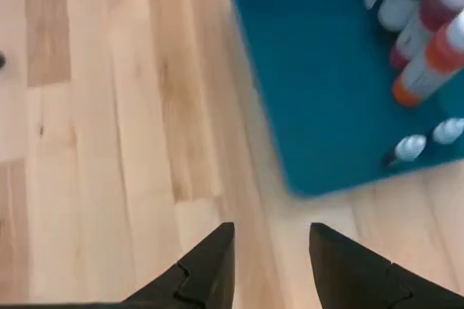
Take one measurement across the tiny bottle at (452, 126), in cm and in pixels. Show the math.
Physical size ≈ 2.6 cm
Endpoints: (437, 142), (461, 118)
Size in the image = √((461 - 437)² + (142 - 118)²) = 34 px
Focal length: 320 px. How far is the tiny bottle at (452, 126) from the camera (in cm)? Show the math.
Distance from the camera = focal length × physical size / size in the image = 320 × 2.6 / 34 = 24.5 cm
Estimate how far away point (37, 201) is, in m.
0.30
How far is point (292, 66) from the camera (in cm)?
32.1
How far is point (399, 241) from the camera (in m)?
0.28
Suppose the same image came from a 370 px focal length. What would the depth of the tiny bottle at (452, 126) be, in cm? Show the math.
Distance from the camera = focal length × physical size / size in the image = 370 × 2.6 / 34 = 28.3 cm
